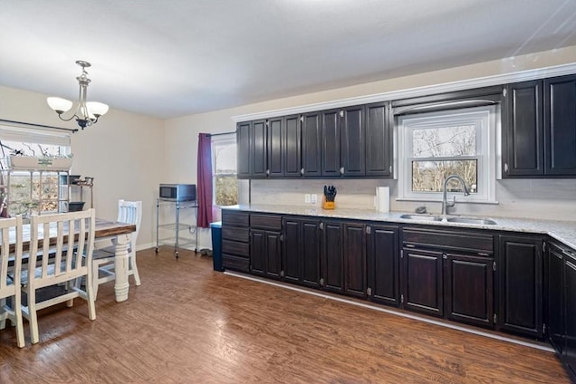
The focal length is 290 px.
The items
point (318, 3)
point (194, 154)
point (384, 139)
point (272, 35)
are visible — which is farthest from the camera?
point (194, 154)

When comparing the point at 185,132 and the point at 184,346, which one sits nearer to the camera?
the point at 184,346

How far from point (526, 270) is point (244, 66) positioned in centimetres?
319

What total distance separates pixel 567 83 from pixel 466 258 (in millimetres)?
1649

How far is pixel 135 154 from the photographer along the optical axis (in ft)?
17.7

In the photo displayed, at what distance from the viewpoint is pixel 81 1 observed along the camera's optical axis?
6.56 feet

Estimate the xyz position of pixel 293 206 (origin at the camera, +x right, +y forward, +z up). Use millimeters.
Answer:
(83, 4118, -211)

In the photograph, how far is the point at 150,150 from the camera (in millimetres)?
5674

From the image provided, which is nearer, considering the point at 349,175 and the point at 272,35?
the point at 272,35

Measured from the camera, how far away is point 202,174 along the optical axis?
16.7ft

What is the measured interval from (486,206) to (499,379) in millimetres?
1688

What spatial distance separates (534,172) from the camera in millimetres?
2539

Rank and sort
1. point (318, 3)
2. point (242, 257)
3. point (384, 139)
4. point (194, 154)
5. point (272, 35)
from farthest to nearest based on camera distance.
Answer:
1. point (194, 154)
2. point (242, 257)
3. point (384, 139)
4. point (272, 35)
5. point (318, 3)

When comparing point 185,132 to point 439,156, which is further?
point 185,132

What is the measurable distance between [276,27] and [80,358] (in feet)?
9.68

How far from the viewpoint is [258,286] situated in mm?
3621

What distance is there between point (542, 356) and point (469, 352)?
20.0 inches

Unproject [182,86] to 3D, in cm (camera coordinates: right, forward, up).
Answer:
(-137, 379, 137)

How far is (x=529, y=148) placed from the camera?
2550mm

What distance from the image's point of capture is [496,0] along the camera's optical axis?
2016 mm

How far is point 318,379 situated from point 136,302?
7.22ft

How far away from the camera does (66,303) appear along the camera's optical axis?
3.07 meters

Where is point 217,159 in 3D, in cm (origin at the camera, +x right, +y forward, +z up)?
(-126, 525, 58)
